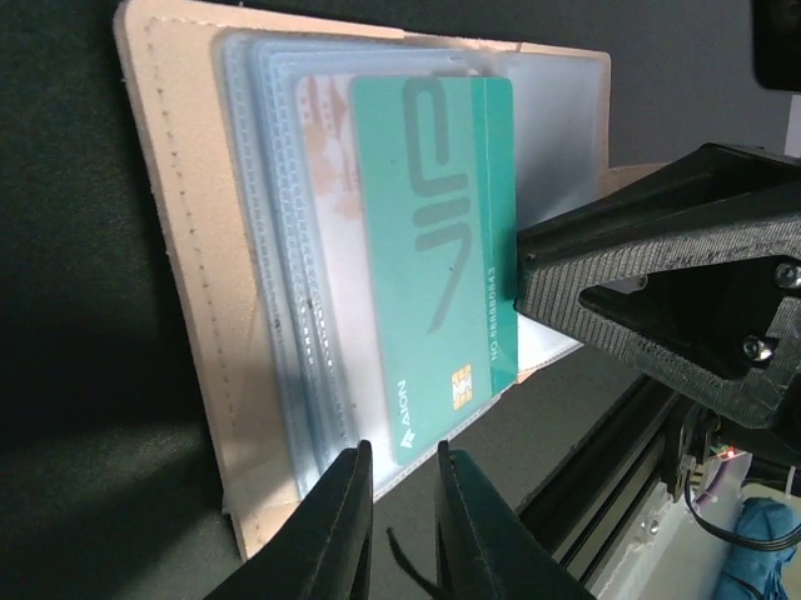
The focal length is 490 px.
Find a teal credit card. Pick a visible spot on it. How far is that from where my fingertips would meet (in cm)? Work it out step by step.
Where the fingertips would meet: at (404, 473), depth ≈ 9.6 cm
Teal credit card: at (434, 136), depth ≈ 10.8 cm
Ahead = object depth - fingertip depth = 10.8 - 9.6 = 1.2 cm
Right of the fingertips ≈ 0.7 cm
Down from the fingertips ≈ -7.0 cm
Distance = √(ahead² + right² + down²) = √(1.2² + 0.7² + (-7.0)²) = 7.1 cm
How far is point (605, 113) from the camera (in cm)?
17.4
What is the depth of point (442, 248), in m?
0.116
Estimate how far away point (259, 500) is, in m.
0.097
